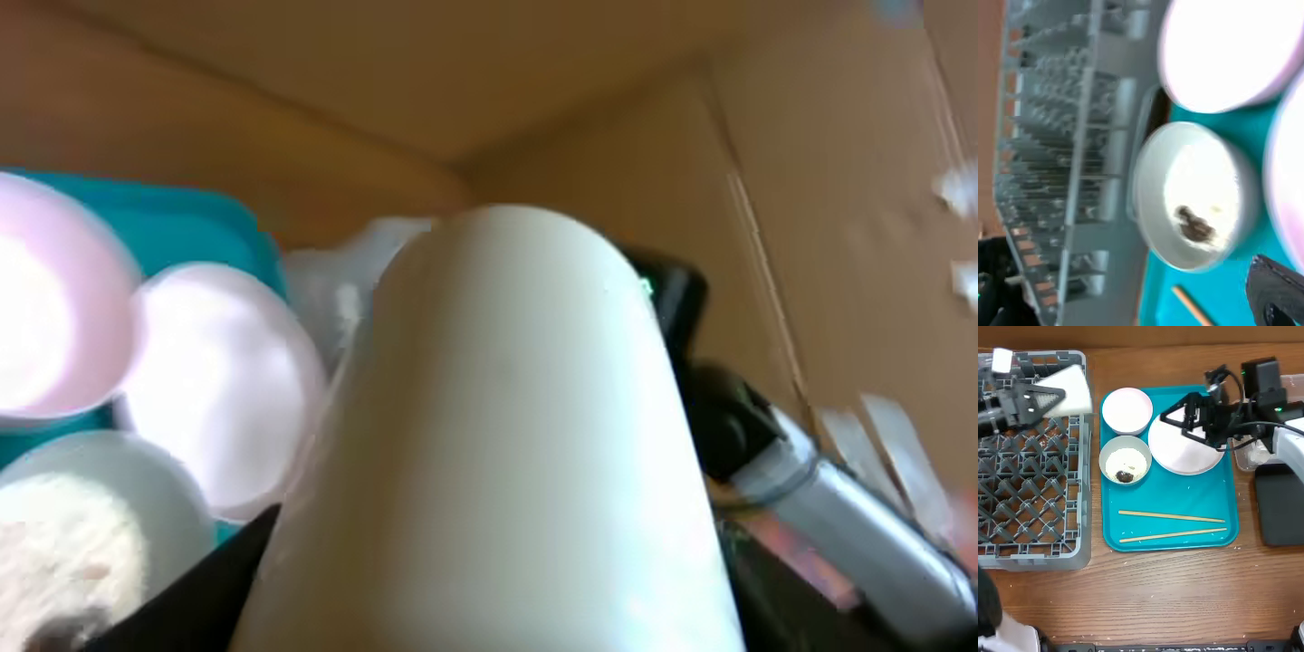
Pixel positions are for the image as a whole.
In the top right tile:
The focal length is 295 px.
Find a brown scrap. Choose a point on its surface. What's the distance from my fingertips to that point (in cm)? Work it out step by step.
Where the fingertips would meet: pixel (1104, 269), depth ≈ 9.5 cm
Brown scrap: pixel (1196, 225), depth ≈ 25.5 cm
Forward = object depth − fingertip depth = 25.5 − 9.5 = 16.0 cm
Right of the fingertips ≈ 8.0 cm
Down from the fingertips ≈ 2.1 cm
Total distance = √(forward² + right² + down²) = √(16.0² + 8.0² + 2.1²) = 18.0 cm
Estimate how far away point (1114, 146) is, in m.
0.306
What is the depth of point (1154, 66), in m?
0.297
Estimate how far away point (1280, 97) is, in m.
0.215
